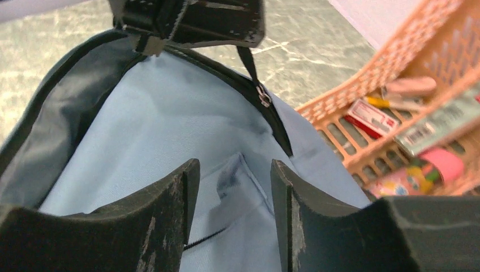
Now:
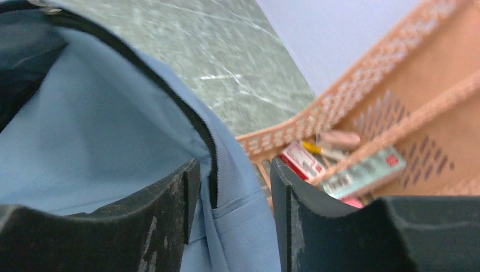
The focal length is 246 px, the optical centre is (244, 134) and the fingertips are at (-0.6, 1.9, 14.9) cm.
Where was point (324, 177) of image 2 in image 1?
[399, 130]
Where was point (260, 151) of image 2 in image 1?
[323, 115]
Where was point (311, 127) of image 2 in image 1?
[375, 80]
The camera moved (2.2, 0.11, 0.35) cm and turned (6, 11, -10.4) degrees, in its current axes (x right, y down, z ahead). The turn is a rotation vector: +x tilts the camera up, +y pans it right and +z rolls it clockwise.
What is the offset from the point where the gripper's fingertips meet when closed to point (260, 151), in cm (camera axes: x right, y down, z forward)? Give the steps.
In image 1: (323, 115)
Lens distortion: small, but the point shifts too little to triangulate reliably
Depth by eye: about 37.5 cm
Right of the camera = (x - centre x) * depth / focal length = (260 - 244) * 37.5 / 246 = 2.4 cm
Down from the camera = (y - centre y) * depth / focal length = (151 - 134) * 37.5 / 246 = 2.6 cm
From the fingertips = (right, down, depth) - fingertips = (2.4, 2.6, 37.5) - (-0.6, 1.9, 14.9) = (3.0, 0.7, 22.6) cm
If I closed now, would that point be between the fingertips? no
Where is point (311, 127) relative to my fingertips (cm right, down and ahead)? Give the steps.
In image 1: (375, 80)
Lens distortion: small, but the point shifts too little to triangulate reliably
Depth by eye: about 38.6 cm
Right of the camera = (x - centre x) * depth / focal length = (311 - 244) * 38.6 / 246 = 10.5 cm
Down from the camera = (y - centre y) * depth / focal length = (127 - 134) * 38.6 / 246 = -1.1 cm
From the fingertips = (right, down, depth) - fingertips = (10.5, -1.1, 38.6) - (-0.6, 1.9, 14.9) = (11.1, -3.0, 23.7) cm
If I closed now, would that point be between the fingertips? no
